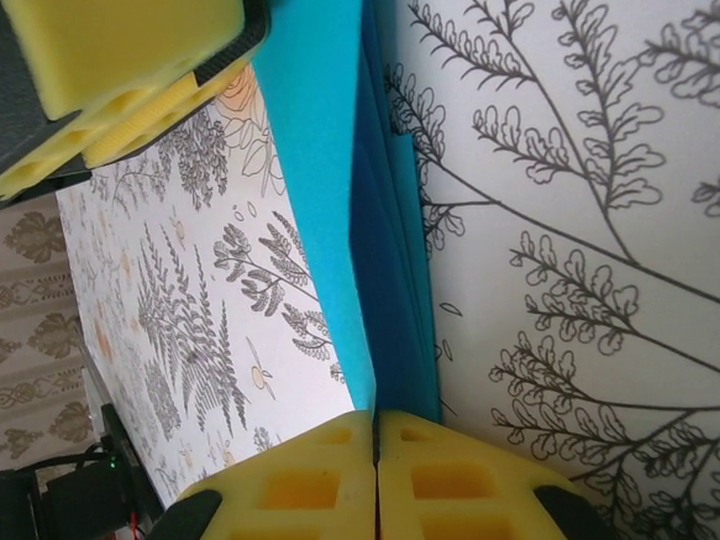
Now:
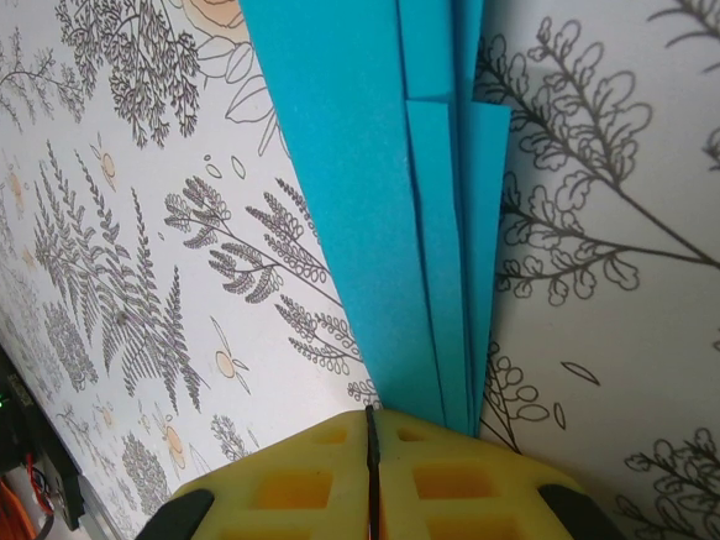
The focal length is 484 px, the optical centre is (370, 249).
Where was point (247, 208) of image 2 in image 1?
[259, 239]
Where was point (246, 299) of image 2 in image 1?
[265, 314]
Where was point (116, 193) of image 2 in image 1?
[185, 251]
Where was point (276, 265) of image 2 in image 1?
[279, 279]
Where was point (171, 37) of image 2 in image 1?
[209, 125]
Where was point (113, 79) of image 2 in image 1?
[180, 164]
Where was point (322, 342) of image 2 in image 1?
[311, 336]
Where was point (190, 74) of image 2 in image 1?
[221, 149]
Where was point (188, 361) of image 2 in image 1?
[235, 383]
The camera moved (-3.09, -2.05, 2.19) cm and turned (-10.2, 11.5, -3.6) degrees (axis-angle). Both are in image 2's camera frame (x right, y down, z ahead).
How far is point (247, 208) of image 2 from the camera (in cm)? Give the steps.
Match in image 1: (259, 239)
Lens distortion: small
Corrected for the turn = (259, 239) rotated by (10.2, -11.5, 3.6) degrees = (150, 136)
Parallax in x = 150 − 247 = -97 px
Pixels from centre = 150 − 370 = -220 px
Depth = (focal length × move right − pixels from centre × move ahead) / parallax = (484 × (-3.09) − (-220) × 2.19) / (-97) = (-1495.56 − (-481.8)) / (-97) = -1013.76 / (-97) = 10.5 cm
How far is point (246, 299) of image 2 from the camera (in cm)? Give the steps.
Match in image 1: (265, 314)
Lens distortion: small
Corrected for the turn = (265, 314) rotated by (10.2, -11.5, 3.6) degrees = (157, 218)
Parallax in x = 157 − 246 = -89 px
Pixels from centre = 157 − 370 = -213 px
Depth = (focal length × move right − pixels from centre × move ahead) / parallax = (484 × (-3.09) − (-213) × 2.19) / (-89) = (-1495.56 − (-466.47)) / (-89) = -1029.09 / (-89) = 11.6 cm
